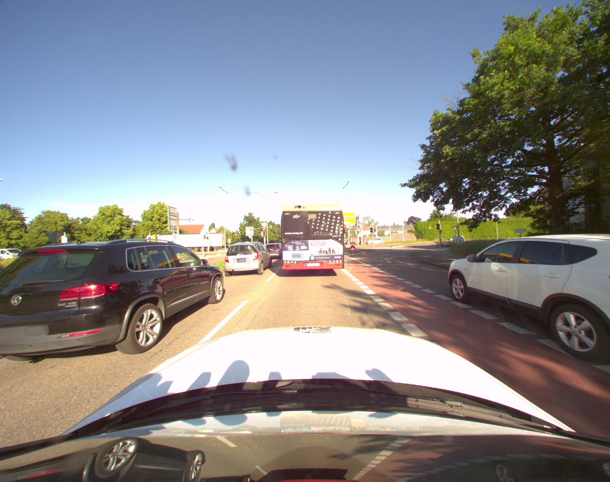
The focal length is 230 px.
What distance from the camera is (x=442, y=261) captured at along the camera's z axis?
13659 millimetres

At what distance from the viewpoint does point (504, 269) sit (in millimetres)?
4108

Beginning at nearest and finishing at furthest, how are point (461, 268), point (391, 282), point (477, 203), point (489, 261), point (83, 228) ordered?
point (489, 261) < point (461, 268) < point (391, 282) < point (477, 203) < point (83, 228)

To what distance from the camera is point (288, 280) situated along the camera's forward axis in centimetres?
891

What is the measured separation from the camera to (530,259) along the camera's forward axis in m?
3.66

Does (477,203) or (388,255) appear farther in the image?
(388,255)

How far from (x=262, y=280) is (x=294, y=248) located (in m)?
1.80

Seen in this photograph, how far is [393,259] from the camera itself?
57.9ft

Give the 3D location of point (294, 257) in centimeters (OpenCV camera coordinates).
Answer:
(-60, 71, 919)

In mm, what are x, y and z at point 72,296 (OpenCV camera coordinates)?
(-2825, 667, 2725)

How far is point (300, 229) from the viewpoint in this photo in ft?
30.0

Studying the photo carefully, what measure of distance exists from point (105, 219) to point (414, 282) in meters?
70.2

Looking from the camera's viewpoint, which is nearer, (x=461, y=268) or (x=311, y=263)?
(x=461, y=268)

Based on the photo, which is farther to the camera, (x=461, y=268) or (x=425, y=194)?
(x=425, y=194)

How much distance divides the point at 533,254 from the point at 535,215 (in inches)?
690

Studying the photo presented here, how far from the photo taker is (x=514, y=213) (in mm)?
16247

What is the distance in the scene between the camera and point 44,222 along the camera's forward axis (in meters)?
54.2

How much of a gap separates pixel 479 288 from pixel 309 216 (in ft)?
19.6

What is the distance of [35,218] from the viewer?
52653mm

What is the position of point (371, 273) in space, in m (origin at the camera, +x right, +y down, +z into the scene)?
(2.77, 1.50, 10.21)

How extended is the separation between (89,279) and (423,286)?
7.93m

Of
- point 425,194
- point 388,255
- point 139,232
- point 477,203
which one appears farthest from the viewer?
point 139,232

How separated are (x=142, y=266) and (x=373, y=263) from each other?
12742mm
